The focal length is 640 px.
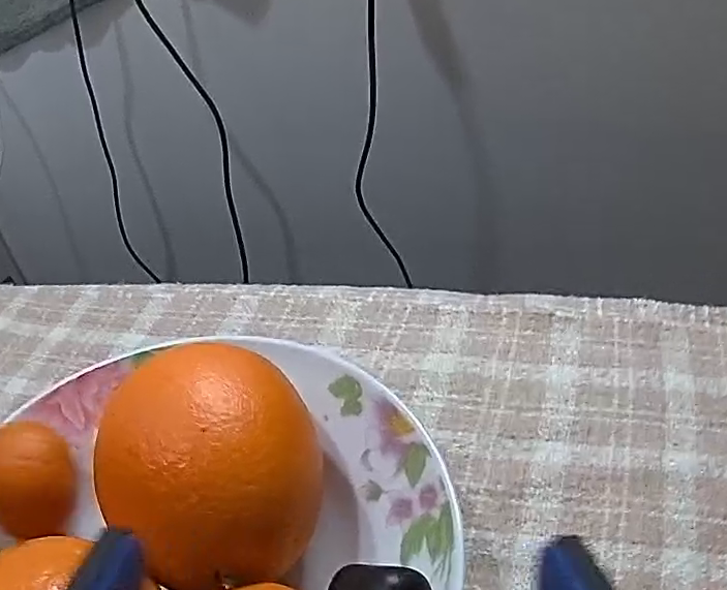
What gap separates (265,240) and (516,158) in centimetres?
21.9

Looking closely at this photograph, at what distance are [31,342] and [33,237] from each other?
1.153 feet

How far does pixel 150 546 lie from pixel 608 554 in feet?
0.44

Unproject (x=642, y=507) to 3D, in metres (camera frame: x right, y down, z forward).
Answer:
(0.091, 0.066, 0.183)

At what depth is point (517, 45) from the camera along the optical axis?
0.38 meters

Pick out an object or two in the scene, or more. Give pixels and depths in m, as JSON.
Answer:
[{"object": "checked cloth", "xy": [694, 446], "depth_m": 0.198}]

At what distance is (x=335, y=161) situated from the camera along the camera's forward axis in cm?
46.6

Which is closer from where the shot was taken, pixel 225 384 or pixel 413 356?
pixel 225 384

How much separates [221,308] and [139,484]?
160mm

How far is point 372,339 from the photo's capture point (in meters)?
0.27

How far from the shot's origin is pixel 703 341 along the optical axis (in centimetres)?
23.7

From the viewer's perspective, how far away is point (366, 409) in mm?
194

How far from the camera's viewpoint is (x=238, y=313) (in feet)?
0.97

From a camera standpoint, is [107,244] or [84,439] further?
[107,244]

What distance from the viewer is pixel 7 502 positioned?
0.17 m

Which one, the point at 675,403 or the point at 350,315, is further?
the point at 350,315

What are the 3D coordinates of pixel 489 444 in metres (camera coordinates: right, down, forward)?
(0.044, 0.051, 0.214)

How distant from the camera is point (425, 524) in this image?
0.523 ft
